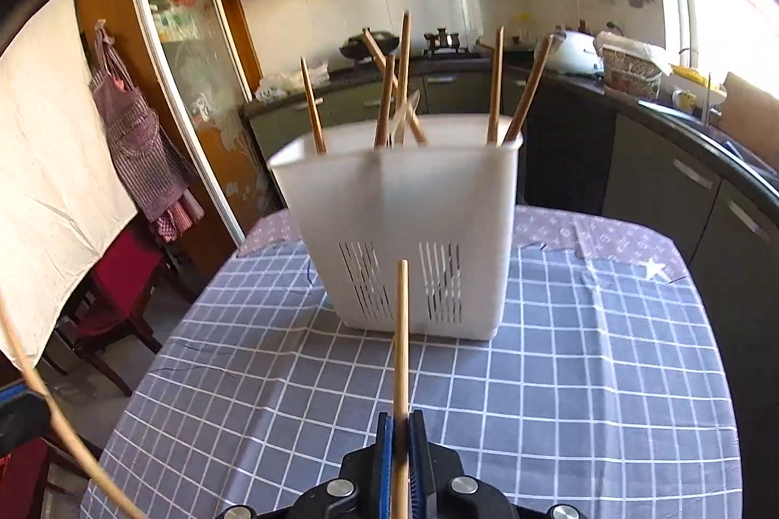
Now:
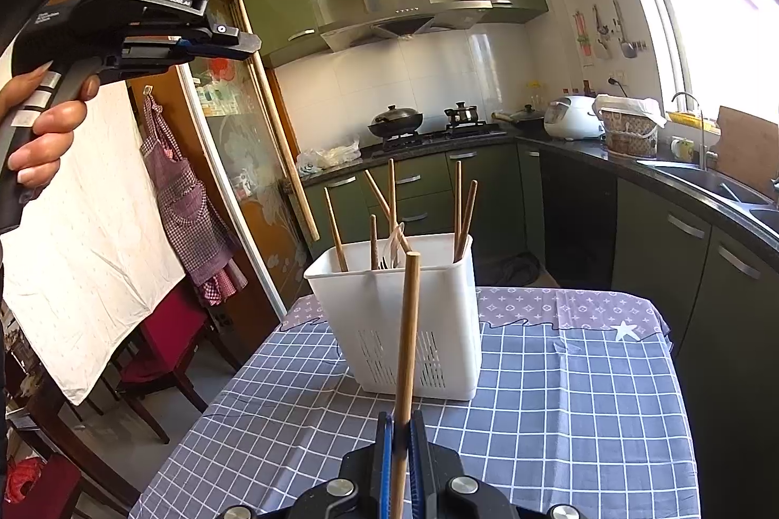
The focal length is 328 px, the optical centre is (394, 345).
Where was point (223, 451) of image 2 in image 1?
[173, 418]
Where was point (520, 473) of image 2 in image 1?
[565, 439]
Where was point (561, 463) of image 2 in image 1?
[610, 426]
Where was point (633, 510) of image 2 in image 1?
[686, 484]
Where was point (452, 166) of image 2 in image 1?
[429, 91]
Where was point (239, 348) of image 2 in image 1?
[198, 286]
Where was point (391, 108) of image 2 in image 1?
[365, 30]
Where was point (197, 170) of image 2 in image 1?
[149, 98]
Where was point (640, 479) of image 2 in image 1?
[690, 447]
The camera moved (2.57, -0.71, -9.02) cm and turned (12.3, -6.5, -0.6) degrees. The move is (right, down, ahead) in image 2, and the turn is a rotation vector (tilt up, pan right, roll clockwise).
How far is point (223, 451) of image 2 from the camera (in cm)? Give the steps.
Same point in image 1: (173, 418)
Lens distortion: too large to triangulate
Estimated depth ~ 35.1 cm
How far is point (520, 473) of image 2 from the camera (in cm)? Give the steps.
Same point in image 1: (565, 439)
Lens distortion: too large to triangulate
Estimated depth ~ 25.1 cm
